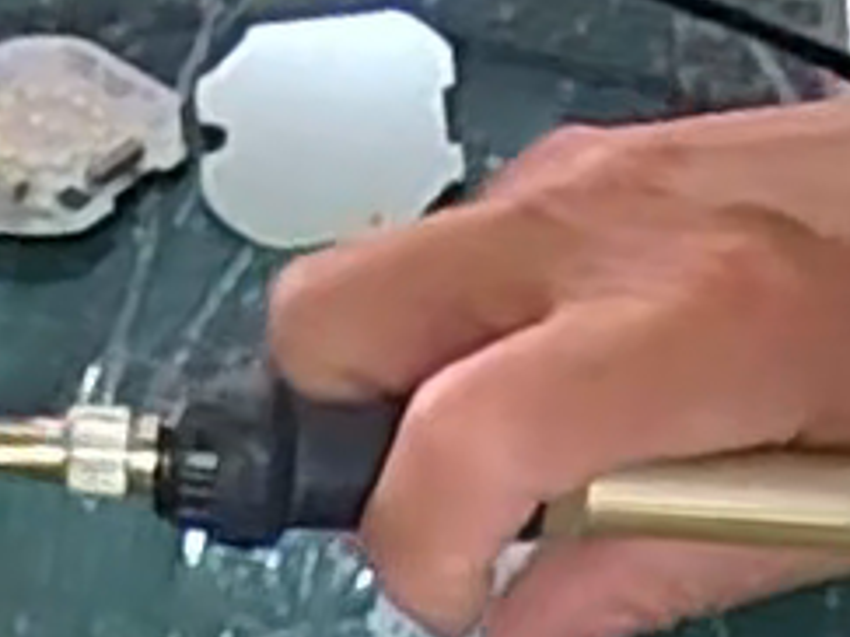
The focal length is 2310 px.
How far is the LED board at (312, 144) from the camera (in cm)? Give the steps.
Edges: (197, 159), (466, 159)
True size: about 4.9 cm
Size in the image = 466 - 197 = 269 px
Depth = focal length * true size / size in the image = 2310 * 4.9 / 269 = 42.1 cm
